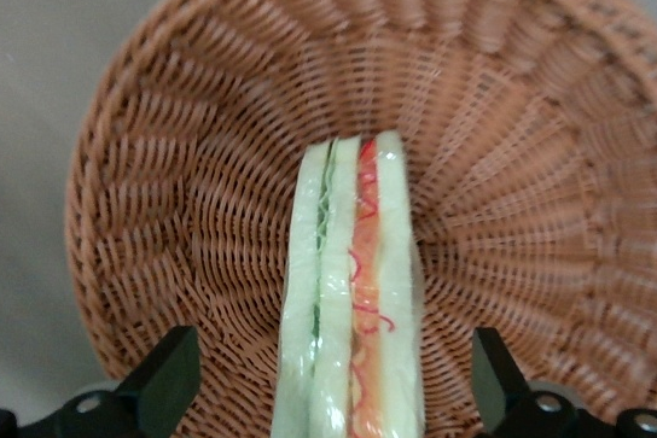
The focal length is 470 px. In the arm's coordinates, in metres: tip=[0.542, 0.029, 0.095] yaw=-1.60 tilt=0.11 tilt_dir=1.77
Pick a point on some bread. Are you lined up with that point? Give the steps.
Bread: at (332, 360)
Going straight down, the gripper lands at: (343, 323)
Gap right in the image ≈ -0.003 m
Gap up in the image ≈ -0.011 m
Image right, in the arm's axes = (cos(yaw), sin(yaw)) = (cos(-1.60), sin(-1.60)) = (-0.029, -1.000)
Image up, in the arm's axes = (-sin(yaw), cos(yaw)) = (1.000, -0.029)
Move = gap right × image right + gap up × image up = -0.003 × (-0.029, -1.000) + (-0.011) × (1.000, -0.029) = (-0.011, 0.003) m
New position = tip + move = (0.542, 0.029) + (-0.011, 0.003) = (0.531, 0.032) m
Length of the move = √((-0.011)² + 0.003²) = 0.011 m
Lined up (within 0.02 m)? 0.011 < 0.02, so yes
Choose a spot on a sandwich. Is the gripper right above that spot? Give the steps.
Sandwich: at (353, 287)
Going straight down, the gripper lands at: (343, 323)
Gap right in the image ≈ 0.003 m
Gap up in the image ≈ 0.011 m
Image right, in the arm's axes = (cos(yaw), sin(yaw)) = (cos(-1.60), sin(-1.60)) = (-0.029, -1.000)
Image up, in the arm's axes = (-sin(yaw), cos(yaw)) = (1.000, -0.029)
Move = gap right × image right + gap up × image up = 0.003 × (-0.029, -1.000) + 0.011 × (1.000, -0.029) = (0.011, -0.003) m
New position = tip + move = (0.542, 0.029) + (0.011, -0.003) = (0.553, 0.026) m
Length of the move = √(0.011² + (-0.003)²) = 0.011 m
Lined up (within 0.02 m)? 0.011 < 0.02, so yes
